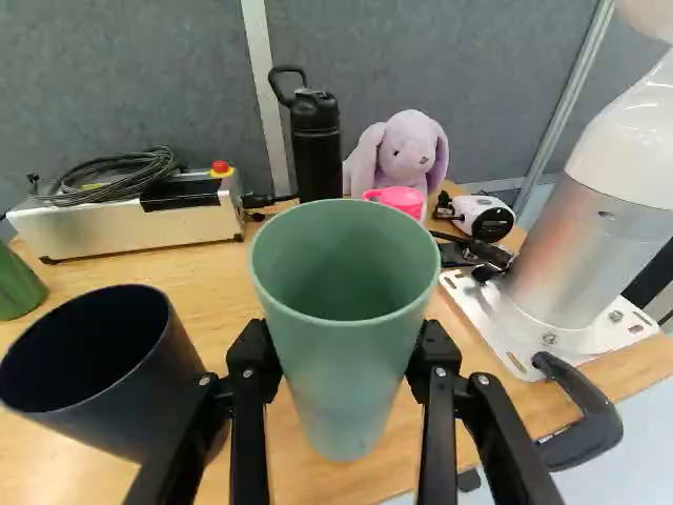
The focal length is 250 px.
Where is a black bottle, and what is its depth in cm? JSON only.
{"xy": [313, 109], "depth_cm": 31.5}
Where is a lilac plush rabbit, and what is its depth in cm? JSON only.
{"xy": [403, 152], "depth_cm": 44.9}
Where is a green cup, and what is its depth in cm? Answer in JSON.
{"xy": [344, 270], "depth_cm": 14.6}
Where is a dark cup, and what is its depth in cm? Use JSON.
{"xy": [101, 370], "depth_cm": 18.4}
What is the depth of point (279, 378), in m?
0.143
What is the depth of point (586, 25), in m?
0.612
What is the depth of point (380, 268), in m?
0.137
